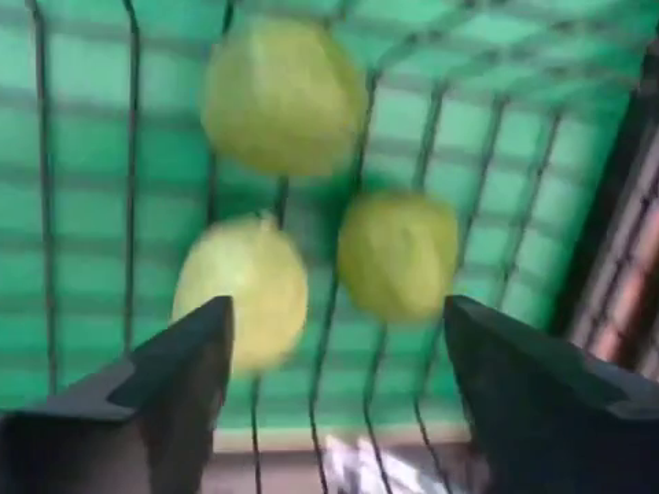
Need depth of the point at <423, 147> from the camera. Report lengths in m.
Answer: 0.201
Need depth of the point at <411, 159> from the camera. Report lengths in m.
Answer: 0.201
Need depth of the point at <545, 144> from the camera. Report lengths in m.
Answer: 0.214
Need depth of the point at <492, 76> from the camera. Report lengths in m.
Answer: 0.198
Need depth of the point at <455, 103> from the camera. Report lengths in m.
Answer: 0.197
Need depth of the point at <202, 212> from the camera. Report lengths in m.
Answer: 0.189
